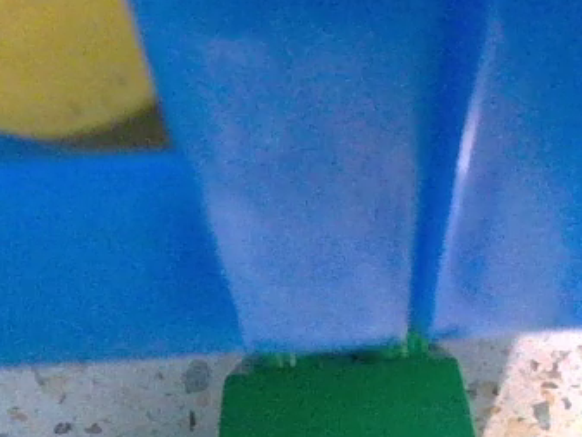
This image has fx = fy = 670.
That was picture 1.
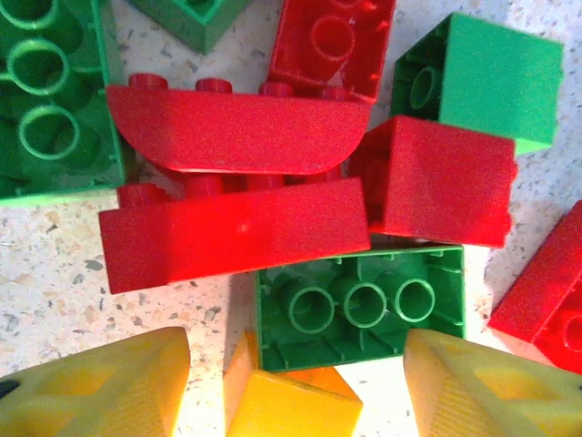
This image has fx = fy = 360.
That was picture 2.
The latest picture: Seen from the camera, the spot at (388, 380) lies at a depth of 13 centimetres.
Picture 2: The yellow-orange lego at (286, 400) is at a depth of 9 centimetres.
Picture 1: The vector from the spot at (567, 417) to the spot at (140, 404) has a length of 7 centimetres.
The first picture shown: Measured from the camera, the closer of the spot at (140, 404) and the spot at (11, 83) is the spot at (11, 83).
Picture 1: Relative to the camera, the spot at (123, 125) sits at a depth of 7 centimetres.
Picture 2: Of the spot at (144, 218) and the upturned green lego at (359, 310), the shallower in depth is the spot at (144, 218).
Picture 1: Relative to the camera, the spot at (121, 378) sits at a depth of 11 centimetres.
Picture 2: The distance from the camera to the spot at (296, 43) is 10 centimetres.
